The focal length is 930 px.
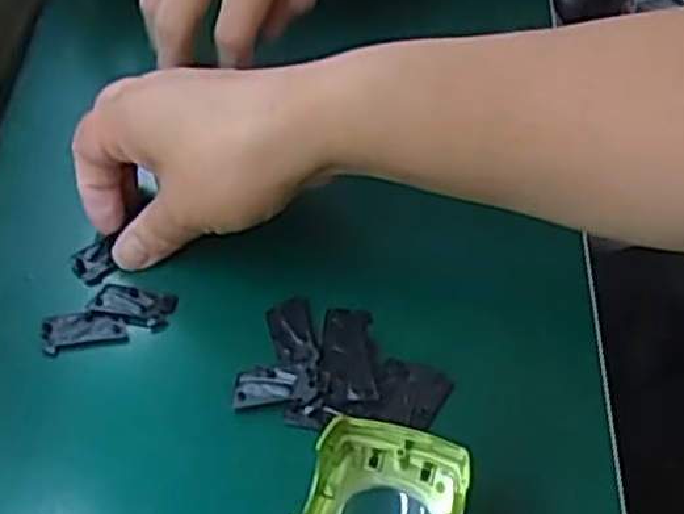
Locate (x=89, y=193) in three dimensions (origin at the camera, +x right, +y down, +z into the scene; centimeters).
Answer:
(-11.2, -2.8, 42.4)

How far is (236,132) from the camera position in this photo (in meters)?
0.357

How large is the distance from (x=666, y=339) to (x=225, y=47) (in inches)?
15.61

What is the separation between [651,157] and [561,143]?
33 millimetres

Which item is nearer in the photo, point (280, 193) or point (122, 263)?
point (280, 193)

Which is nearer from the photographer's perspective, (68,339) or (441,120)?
(441,120)

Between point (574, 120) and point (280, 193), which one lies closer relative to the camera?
point (574, 120)

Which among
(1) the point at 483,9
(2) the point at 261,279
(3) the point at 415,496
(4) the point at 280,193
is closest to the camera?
(3) the point at 415,496

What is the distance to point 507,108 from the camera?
336mm

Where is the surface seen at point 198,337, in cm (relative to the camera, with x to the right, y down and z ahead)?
(-6.0, 3.4, 39.9)

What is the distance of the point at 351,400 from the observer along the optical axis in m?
0.367

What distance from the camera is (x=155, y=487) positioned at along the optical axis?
356 mm

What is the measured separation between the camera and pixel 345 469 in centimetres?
32.9

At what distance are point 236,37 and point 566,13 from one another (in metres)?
0.468

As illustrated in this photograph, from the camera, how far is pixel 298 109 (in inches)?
13.66

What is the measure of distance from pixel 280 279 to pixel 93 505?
12.0 centimetres

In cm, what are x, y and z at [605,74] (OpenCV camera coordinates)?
(9.4, -6.5, 32.6)

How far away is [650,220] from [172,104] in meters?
0.190

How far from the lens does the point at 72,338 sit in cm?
39.5

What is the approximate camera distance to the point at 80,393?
38.1cm

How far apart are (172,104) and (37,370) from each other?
12.2 centimetres

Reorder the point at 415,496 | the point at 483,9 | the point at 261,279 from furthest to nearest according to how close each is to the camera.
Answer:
1. the point at 483,9
2. the point at 261,279
3. the point at 415,496

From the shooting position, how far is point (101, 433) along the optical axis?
37.0cm
